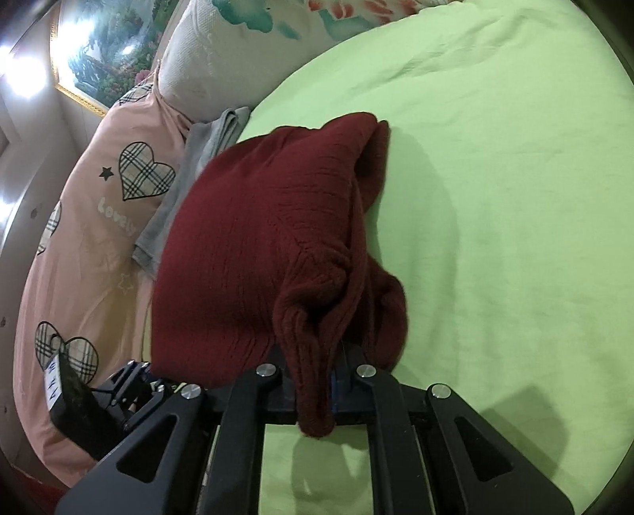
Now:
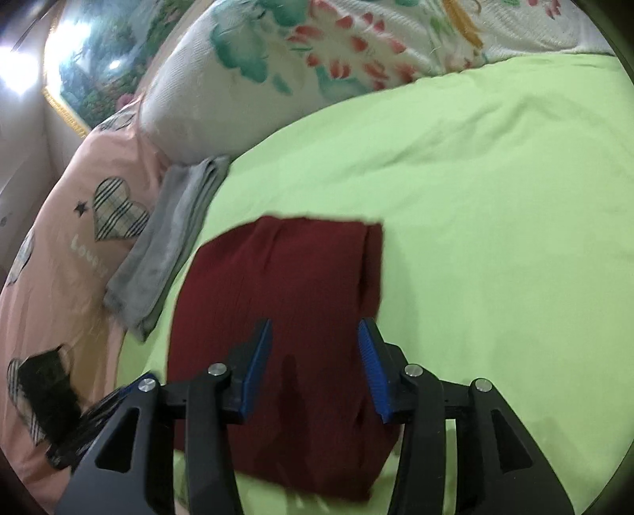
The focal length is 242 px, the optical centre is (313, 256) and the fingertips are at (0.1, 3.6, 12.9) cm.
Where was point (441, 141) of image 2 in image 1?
[443, 52]
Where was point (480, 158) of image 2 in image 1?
[483, 62]
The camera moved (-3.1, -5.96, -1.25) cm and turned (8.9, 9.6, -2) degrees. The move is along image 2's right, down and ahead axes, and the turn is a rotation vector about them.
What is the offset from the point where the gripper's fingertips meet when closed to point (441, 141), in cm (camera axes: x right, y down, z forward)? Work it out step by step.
Same point in image 1: (443, 52)
Lens distortion: too large to triangulate
Depth by eye ~ 24.0 cm
Right of the camera ~ 15.7 cm
Down from the camera ~ -14.0 cm
Offset = (right, down, depth) - fingertips = (15.7, -14.0, 24.0) - (0.1, 3.6, 12.9) = (15.6, -17.6, 11.1) cm
Is that point where the fingertips would close? no
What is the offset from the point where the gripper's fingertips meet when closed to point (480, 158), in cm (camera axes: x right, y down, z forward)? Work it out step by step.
Same point in image 1: (483, 62)
Lens distortion: too large to triangulate
Depth by eye ~ 20.4 cm
Right of the camera ~ 18.5 cm
Down from the camera ~ -10.9 cm
Offset = (right, down, depth) - fingertips = (18.5, -10.9, 20.4) - (0.1, 3.6, 12.9) = (18.4, -14.5, 7.5) cm
Is that point where the fingertips would close? no
